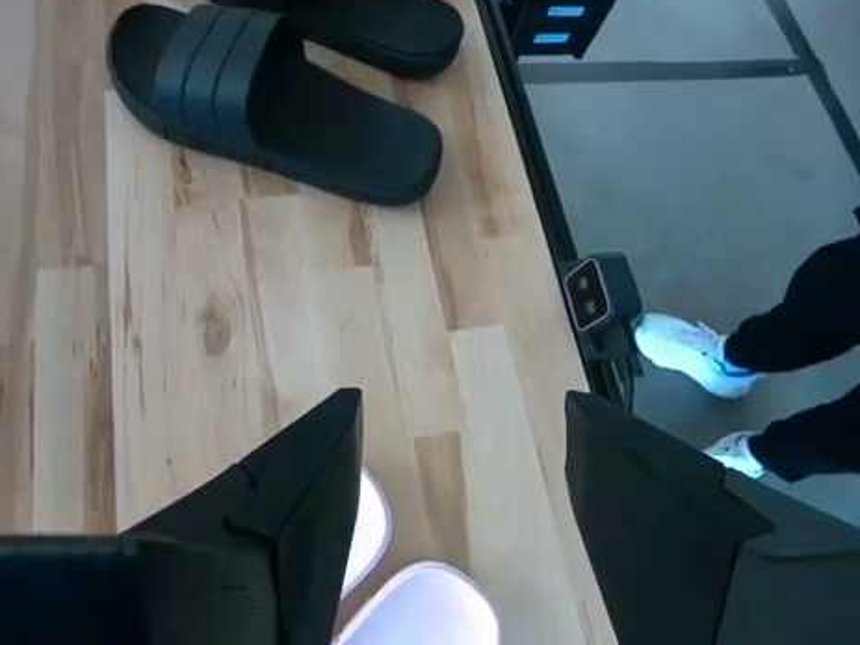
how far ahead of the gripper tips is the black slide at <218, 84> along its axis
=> 0.331 meters
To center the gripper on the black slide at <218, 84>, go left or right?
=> left
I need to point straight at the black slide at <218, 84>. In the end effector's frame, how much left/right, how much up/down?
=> 0.145 meters left, 0.064 meters up
